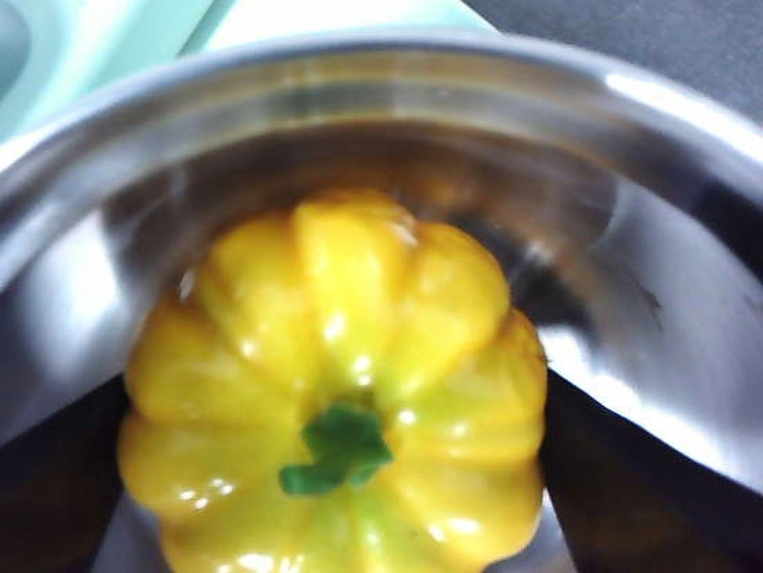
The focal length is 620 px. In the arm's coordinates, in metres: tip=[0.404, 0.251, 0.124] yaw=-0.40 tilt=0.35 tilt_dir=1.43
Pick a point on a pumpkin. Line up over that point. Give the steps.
Pumpkin: at (335, 379)
Spot straight below the gripper: (336, 388)
Error right in the picture ≈ 0.001 m
Error up in the picture ≈ 0.009 m
Picture right, in the arm's axes = (cos(yaw), sin(yaw)) = (cos(-0.40), sin(-0.40)) = (0.921, -0.389)
Picture up, in the arm's axes = (-sin(yaw), cos(yaw)) = (0.389, 0.921)
Move = error right · picture right + error up · picture up = 0.001 · (0.921, -0.389) + 0.009 · (0.389, 0.921) = (0.004, 0.008) m
Goal = tip + move = (0.404, 0.251) + (0.004, 0.008) = (0.408, 0.259) m
Length of the move = √(0.004² + 0.008²) = 0.009 m
Lined up before the move (within 0.02 m)? 0.009 < 0.02, so yes
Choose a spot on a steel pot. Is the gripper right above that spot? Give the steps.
Steel pot: at (295, 90)
Spot straight below the gripper: (336, 388)
Error right in the picture ≈ -0.008 m
Error up in the picture ≈ 0.056 m
Picture right, in the arm's axes = (cos(yaw), sin(yaw)) = (cos(-0.40), sin(-0.40)) = (0.921, -0.389)
Picture up, in the arm's axes = (-sin(yaw), cos(yaw)) = (0.389, 0.921)
Move = error right · picture right + error up · picture up = -0.008 · (0.921, -0.389) + 0.056 · (0.389, 0.921) = (0.014, 0.055) m
Goal = tip + move = (0.404, 0.251) + (0.014, 0.055) = (0.418, 0.306) m
Length of the move = √(0.014² + 0.055²) = 0.057 m
Lined up (within 0.02 m)? 0.057 ≥ 0.02, so no
